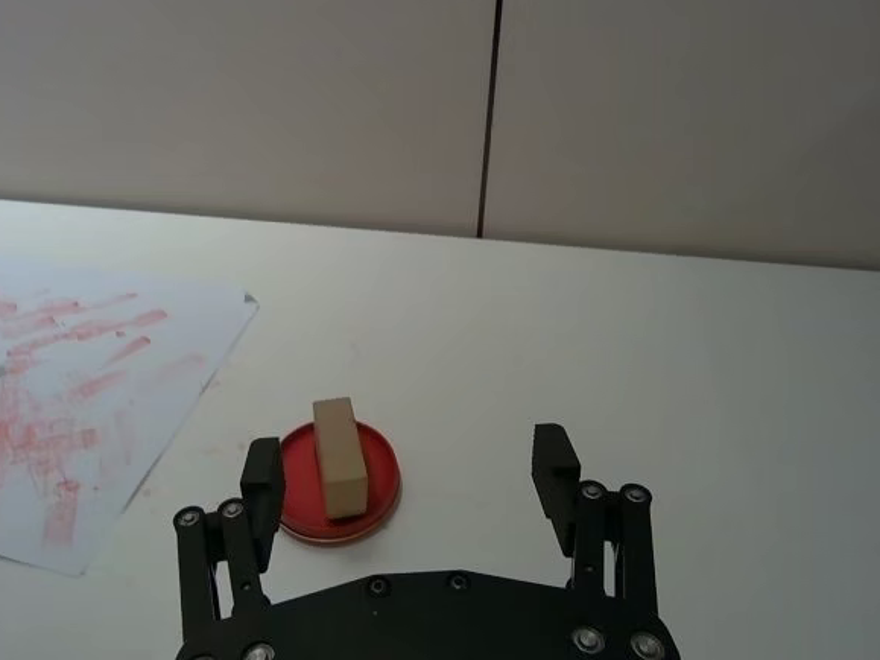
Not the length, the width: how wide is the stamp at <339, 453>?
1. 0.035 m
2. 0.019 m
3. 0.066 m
2. 0.019 m
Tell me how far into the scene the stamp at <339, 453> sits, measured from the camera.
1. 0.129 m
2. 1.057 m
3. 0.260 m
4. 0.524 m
3. 0.260 m
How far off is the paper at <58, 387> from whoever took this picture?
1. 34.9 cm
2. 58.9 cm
1. 34.9 cm
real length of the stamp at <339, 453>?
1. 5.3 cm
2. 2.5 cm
1. 5.3 cm
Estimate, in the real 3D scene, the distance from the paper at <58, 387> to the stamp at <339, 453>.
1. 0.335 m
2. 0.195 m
2. 0.195 m
